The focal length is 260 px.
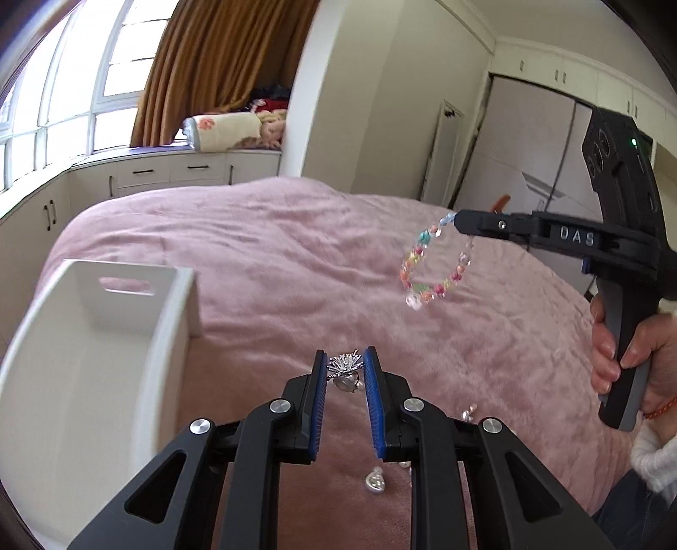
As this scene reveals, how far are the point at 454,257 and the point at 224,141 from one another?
1.389 meters

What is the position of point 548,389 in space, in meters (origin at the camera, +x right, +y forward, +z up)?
(0.329, 0.294, -0.156)

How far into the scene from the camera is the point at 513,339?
372 millimetres

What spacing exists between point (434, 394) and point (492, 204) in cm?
243.8

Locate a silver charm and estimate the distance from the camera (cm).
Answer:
(375, 482), 19.7 cm

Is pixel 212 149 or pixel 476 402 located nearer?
pixel 476 402

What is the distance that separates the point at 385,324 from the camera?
381mm

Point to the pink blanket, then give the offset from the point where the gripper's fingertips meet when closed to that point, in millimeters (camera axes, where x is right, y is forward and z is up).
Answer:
(296, 254), offset (-83, 352, 106)

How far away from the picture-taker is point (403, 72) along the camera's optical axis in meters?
1.318

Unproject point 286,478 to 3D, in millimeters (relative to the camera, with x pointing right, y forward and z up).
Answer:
(-48, 184, -166)

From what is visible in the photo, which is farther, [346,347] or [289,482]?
[346,347]

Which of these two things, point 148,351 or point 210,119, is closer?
point 148,351

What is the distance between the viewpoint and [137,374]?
0.696 ft

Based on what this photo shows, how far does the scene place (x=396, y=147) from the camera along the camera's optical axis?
1.711 metres

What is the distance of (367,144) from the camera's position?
5.131 ft

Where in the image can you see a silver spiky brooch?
(345, 367)

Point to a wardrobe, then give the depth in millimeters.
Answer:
(529, 148), 1617 millimeters

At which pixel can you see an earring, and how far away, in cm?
(470, 413), 27.7 cm

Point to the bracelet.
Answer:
(432,271)

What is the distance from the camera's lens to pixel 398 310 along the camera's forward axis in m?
0.413

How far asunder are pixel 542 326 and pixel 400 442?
0.672 metres

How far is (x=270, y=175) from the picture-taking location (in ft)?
5.157

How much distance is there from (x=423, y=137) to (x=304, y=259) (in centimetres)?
193.0
